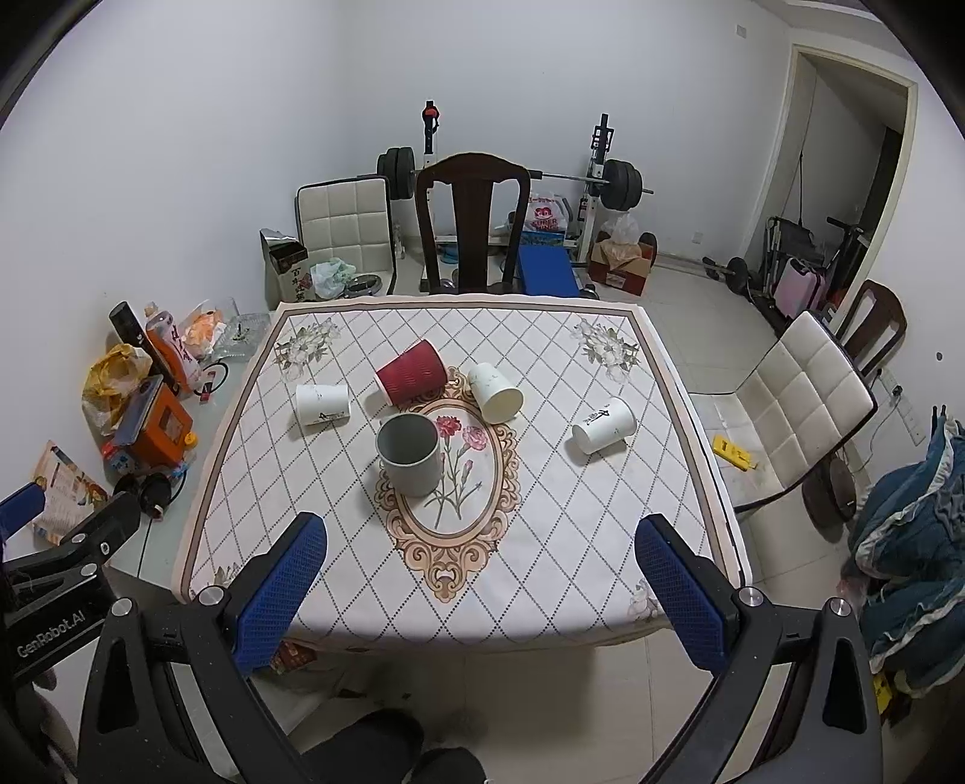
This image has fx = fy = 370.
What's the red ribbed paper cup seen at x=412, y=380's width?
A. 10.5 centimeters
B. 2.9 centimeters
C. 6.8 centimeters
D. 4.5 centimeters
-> A. 10.5 centimeters
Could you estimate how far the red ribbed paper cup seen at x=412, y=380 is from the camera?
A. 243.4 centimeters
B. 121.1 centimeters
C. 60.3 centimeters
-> C. 60.3 centimeters
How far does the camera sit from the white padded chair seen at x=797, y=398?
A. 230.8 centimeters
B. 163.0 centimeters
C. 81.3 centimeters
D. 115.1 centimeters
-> C. 81.3 centimeters
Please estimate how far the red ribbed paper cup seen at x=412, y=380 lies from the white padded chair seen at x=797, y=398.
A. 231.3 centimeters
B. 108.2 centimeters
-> B. 108.2 centimeters
